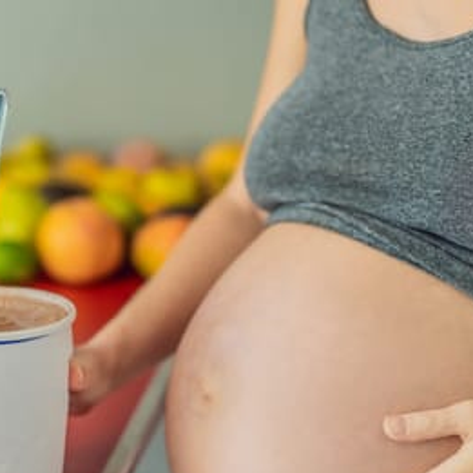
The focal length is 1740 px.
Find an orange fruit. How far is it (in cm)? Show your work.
Location: (80, 241)
Edges: (46, 214), (115, 270)
Size in the image = √((115 - 46)² + (270 - 214)²) = 89 px
Real size ≈ 8.0 cm
Distance from the camera = focal length · real size / size in the image = 1740 · 8.0 / 89 = 156.4 cm
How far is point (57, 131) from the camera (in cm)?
196.7
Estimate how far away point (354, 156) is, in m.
1.134
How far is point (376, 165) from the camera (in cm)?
112.0
